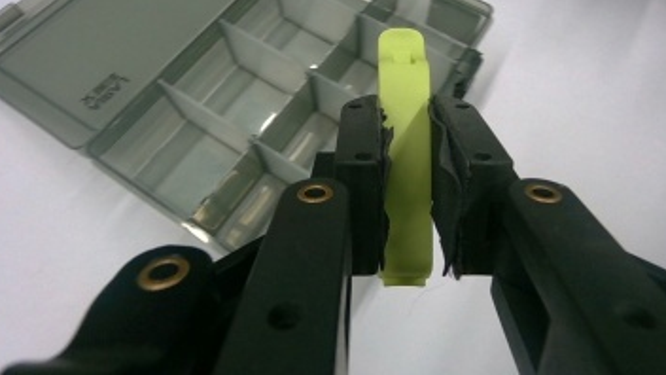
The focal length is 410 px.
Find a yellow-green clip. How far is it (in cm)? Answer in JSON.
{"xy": [405, 156], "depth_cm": 10.5}
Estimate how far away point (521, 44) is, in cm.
29.0
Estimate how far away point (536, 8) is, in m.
0.31
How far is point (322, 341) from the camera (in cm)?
4.6
